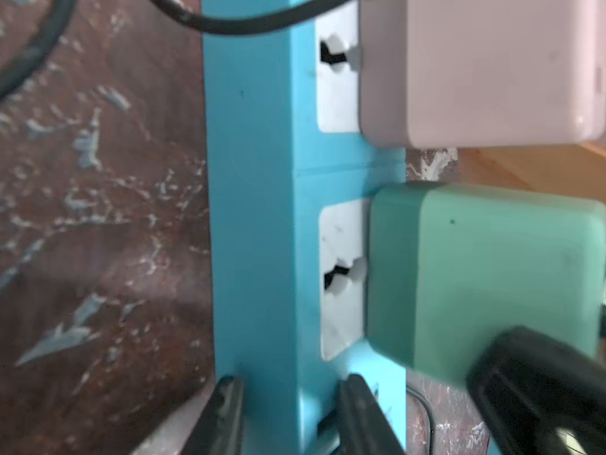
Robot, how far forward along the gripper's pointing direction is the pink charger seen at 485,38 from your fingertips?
13 mm.

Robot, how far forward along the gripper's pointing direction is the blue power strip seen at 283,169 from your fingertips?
12 mm.

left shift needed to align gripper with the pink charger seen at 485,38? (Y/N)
N.

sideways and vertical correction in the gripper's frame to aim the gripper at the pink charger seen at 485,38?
Right 38 mm / up 76 mm.

